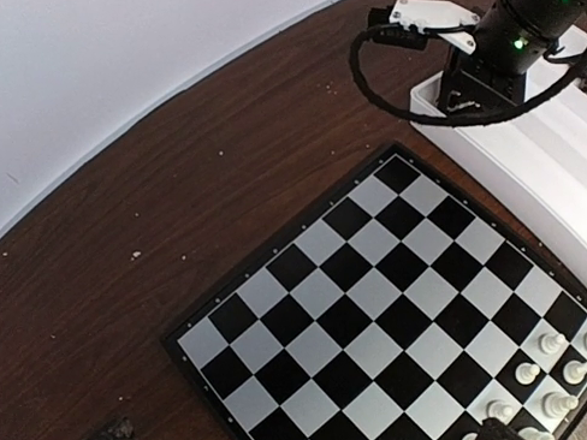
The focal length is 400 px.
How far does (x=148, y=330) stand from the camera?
0.341 m

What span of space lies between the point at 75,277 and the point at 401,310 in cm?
32.8

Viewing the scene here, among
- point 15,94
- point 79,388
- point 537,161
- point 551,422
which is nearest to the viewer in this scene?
point 551,422

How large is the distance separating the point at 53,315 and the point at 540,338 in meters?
0.455

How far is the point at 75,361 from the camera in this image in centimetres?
33.8

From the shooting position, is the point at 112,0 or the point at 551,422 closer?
the point at 551,422

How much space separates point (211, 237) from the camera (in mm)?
377

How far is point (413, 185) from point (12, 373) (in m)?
0.452

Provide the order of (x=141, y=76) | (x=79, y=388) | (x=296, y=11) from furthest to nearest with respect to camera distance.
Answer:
1. (x=296, y=11)
2. (x=141, y=76)
3. (x=79, y=388)

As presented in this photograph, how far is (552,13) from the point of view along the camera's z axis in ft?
0.707

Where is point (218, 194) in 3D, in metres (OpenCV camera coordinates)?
(-0.075, -0.026, 0.401)

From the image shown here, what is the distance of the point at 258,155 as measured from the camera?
16.38 inches

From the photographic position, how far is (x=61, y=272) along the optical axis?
0.393m

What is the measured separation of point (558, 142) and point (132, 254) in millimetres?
436

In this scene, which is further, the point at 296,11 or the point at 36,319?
the point at 296,11

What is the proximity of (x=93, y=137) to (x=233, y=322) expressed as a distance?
1.115ft

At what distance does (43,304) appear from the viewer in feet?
1.238

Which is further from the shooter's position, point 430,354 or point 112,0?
point 112,0

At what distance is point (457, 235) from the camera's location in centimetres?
31.5

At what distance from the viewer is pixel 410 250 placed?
316mm

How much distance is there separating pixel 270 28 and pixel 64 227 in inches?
15.30

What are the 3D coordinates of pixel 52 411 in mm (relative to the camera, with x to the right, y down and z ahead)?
(-236, 183, 315)

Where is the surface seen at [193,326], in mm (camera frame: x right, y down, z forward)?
(-83, 87, 319)
